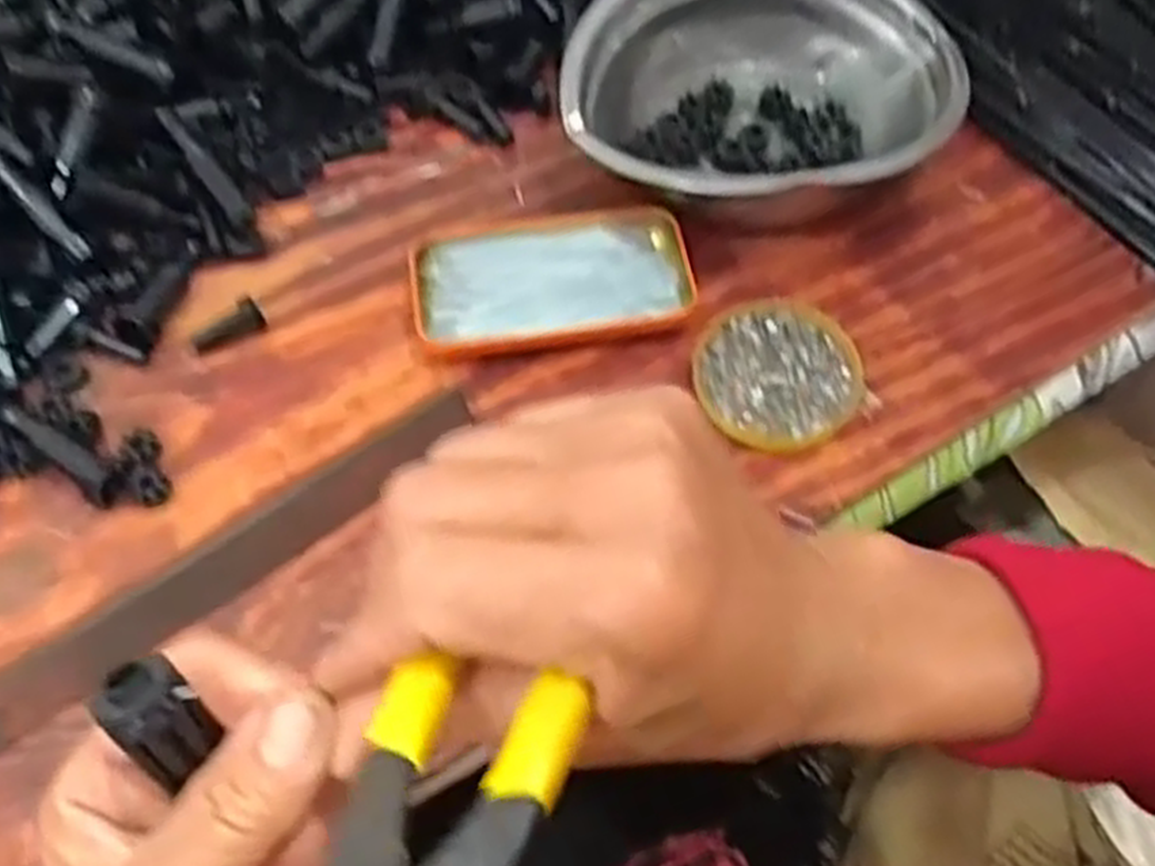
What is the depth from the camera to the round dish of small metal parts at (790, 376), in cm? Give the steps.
Edges: (689, 373), (865, 373)
Actual span parallel to the image plane ~ 8.9 cm
Span in pixels = 865 - 689 = 176 px
Focal length ~ 1040 px
Depth = focal length * actual span / span in pixels = 1040 * 8.9 / 176 = 52.6 cm
